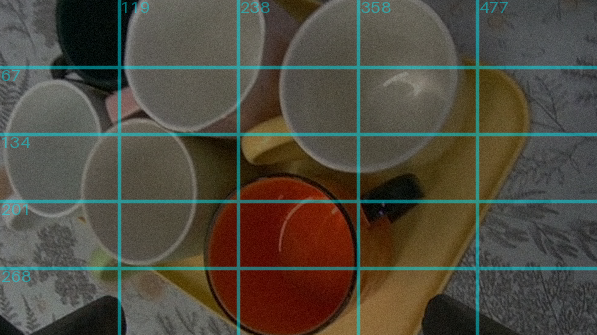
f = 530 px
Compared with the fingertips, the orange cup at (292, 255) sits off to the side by 1.1 cm right.
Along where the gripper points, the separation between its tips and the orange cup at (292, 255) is 13.4 cm.
